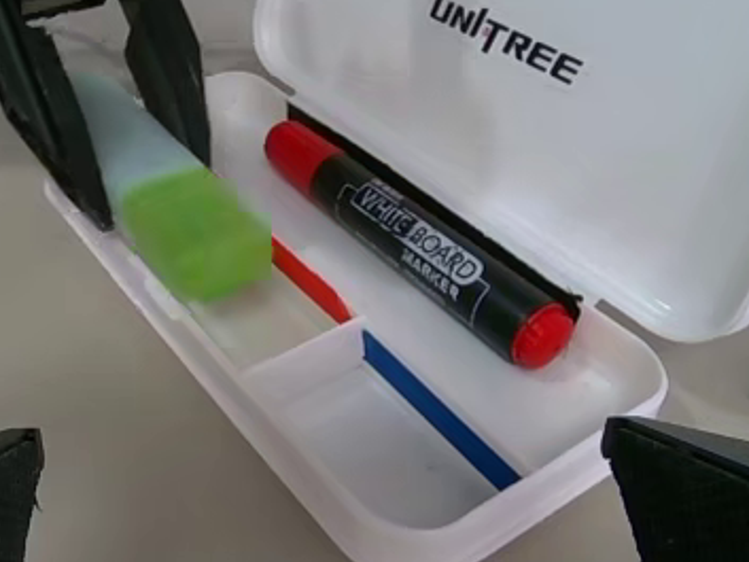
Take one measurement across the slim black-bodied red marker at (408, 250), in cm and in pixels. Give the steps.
Physical size ≈ 1.7 cm
Opposite edges: (395, 268), (434, 218)
Size in pixels = √((434 − 395)² + (268 − 218)²) = 63 px
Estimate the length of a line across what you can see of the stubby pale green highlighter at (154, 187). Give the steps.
Physical size ≈ 2.7 cm
Opposite edges: (118, 220), (191, 155)
Size in pixels = √((191 − 118)² + (220 − 155)²) = 98 px
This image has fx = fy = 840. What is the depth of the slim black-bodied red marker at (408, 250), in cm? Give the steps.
Depth = focal length × physical size ÷ size in pixels = 840 × 1.7 ÷ 63 = 22.7 cm
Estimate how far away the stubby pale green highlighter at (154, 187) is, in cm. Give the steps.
Depth = focal length × physical size ÷ size in pixels = 840 × 2.7 ÷ 98 = 23.1 cm
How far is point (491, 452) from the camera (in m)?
0.195
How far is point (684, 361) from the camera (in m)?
0.220
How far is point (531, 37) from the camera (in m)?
0.213
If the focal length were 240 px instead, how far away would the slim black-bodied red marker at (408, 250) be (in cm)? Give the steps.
Depth = focal length × physical size ÷ size in pixels = 240 × 1.7 ÷ 63 = 6.5 cm
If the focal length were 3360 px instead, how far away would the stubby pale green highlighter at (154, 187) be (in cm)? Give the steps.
Depth = focal length × physical size ÷ size in pixels = 3360 × 2.7 ÷ 98 = 92.6 cm
